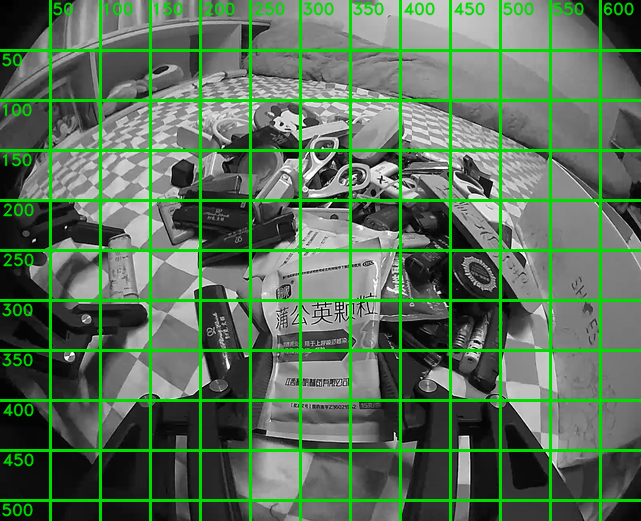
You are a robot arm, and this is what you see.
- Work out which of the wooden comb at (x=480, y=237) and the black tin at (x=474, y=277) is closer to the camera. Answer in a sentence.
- That's the black tin.
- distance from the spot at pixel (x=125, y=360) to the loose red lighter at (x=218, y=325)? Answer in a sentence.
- It comes to 0.07 m.
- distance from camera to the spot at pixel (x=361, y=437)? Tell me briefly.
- 0.09 m or so.
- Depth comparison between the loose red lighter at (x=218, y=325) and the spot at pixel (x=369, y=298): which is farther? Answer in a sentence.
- I'd go with the loose red lighter at (x=218, y=325).
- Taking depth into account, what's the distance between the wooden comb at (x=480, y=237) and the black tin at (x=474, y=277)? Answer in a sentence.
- They're about 0.06 m apart.
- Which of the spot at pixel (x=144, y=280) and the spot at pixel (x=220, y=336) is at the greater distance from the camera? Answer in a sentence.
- I'd go with the spot at pixel (x=144, y=280).
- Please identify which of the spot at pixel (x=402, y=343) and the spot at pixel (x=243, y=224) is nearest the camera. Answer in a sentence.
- The closer one is the spot at pixel (x=402, y=343).
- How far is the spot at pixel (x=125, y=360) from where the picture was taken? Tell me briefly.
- Looks like 0.11 m.
